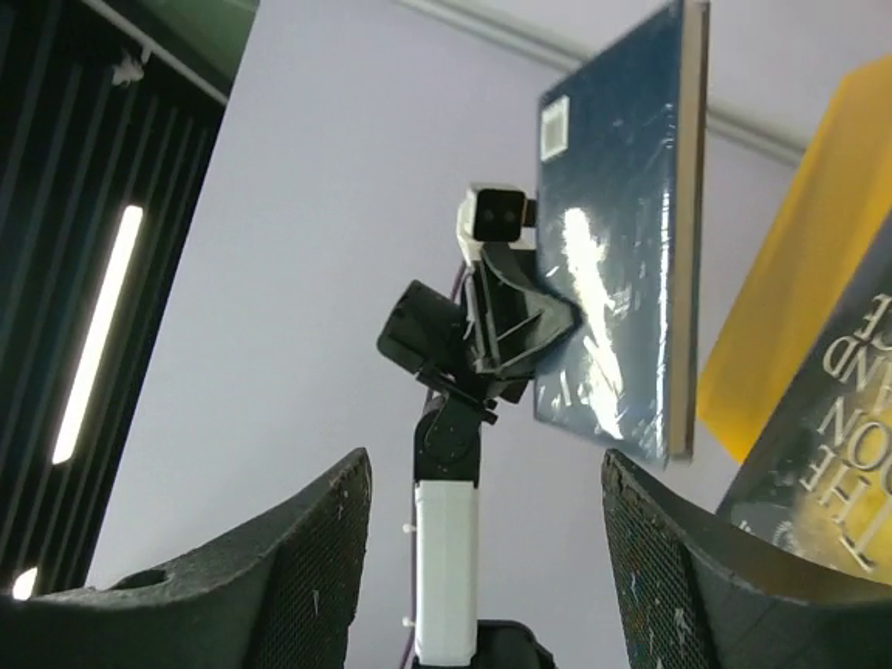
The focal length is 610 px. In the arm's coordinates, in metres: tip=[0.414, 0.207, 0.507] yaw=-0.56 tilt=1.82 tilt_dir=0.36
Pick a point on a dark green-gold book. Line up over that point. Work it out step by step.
Dark green-gold book: pixel (864, 476)
Going straight down, the gripper lands at: (885, 616)
Gap right in the picture ≈ 0.029 m (measured parallel to the ground, though from here the point appears left of the landing spot)
Gap up in the picture ≈ 0.031 m
Picture right, in the arm's axes = (cos(yaw), sin(yaw)) = (cos(-0.56), sin(-0.56)) = (0.847, -0.531)
Picture up, in the arm's axes = (-sin(yaw), cos(yaw)) = (0.531, 0.847)
Move = gap right × picture right + gap up × picture up = 0.029 × (0.847, -0.531) + 0.031 × (0.531, 0.847) = (0.041, 0.011) m
Target = tip + move = (0.414, 0.207) + (0.041, 0.011) = (0.455, 0.218) m
Distance to move = √(0.041² + 0.011²) = 0.042 m
Lined up before the move (within 0.02 m)? 0.042 ≥ 0.02, so no
